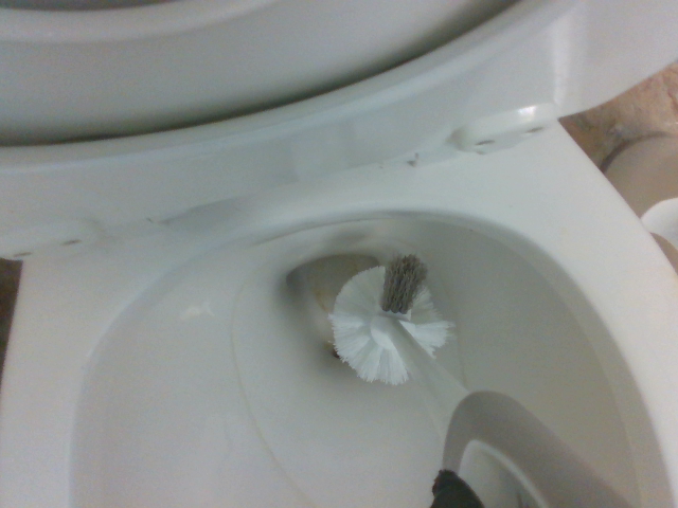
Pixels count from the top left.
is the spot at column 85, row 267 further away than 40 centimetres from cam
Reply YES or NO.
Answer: NO
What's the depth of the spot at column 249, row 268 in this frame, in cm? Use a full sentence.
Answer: Looking through the camera, the spot at column 249, row 268 is about 43.4 centimetres away.
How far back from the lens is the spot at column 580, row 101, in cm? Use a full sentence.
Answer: Relative to the camera, the spot at column 580, row 101 sits at a depth of 23.3 centimetres.
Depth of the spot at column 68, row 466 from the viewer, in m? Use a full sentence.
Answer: The range from the camera to the spot at column 68, row 466 is 0.300 metres.
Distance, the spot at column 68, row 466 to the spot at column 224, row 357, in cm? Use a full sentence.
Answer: The segment joining the spot at column 68, row 466 and the spot at column 224, row 357 has a length of 16.0 centimetres.
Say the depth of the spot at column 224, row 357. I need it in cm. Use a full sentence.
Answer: The spot at column 224, row 357 has a depth from the camera of 45.3 centimetres.
